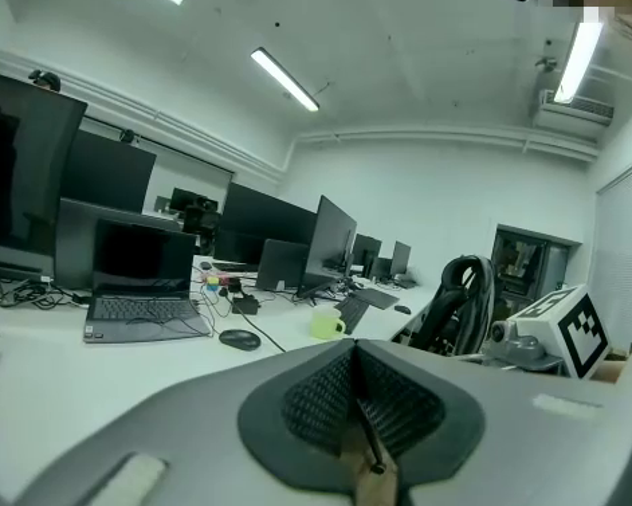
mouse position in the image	(239, 338)
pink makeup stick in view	No.
